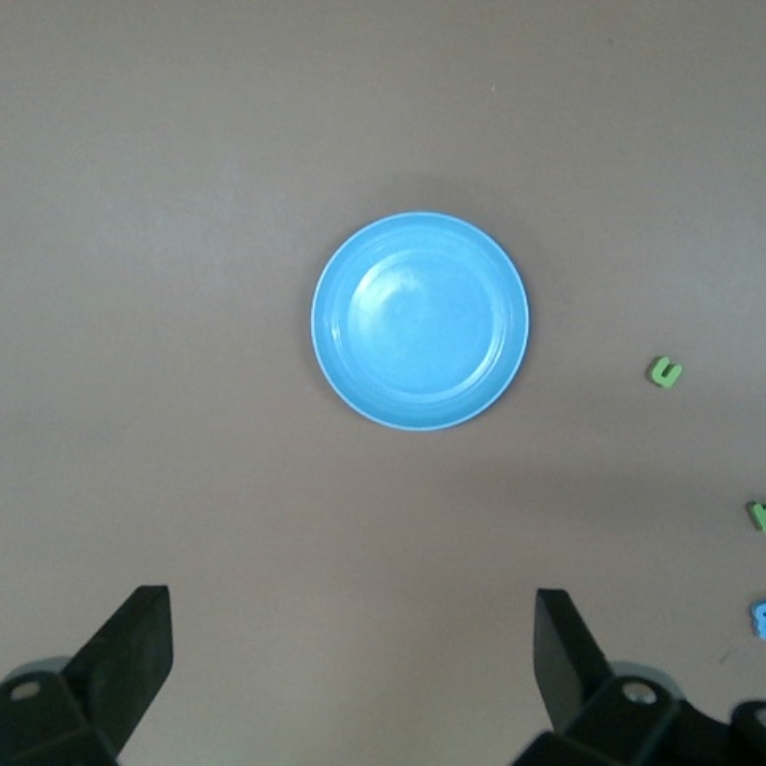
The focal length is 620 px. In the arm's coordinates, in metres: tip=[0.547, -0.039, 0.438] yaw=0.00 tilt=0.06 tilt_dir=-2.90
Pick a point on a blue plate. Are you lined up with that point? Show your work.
Blue plate: pixel (420, 307)
Where the gripper would land: (405, 409)
Offset right in the picture ≈ 0.016 m
Offset up in the picture ≈ 0.096 m
Picture right, in the arm's axes = (cos(yaw), sin(yaw)) = (cos(0.00), sin(0.00)) = (1.000, 0.000)
Picture up, in the arm's axes = (-sin(yaw), cos(yaw)) = (0.000, 1.000)
Move = offset right * picture right + offset up * picture up = 0.016 * (1.000, 0.000) + 0.096 * (0.000, 1.000) = (0.016, 0.096) m
Target = tip + move = (0.547, -0.039) + (0.016, 0.096) = (0.563, 0.057) m
Length of the move = sqrt(0.016^2 + 0.096^2) = 0.097 m
Lined up (within 0.02 m)? 0.097 >= 0.02, so no
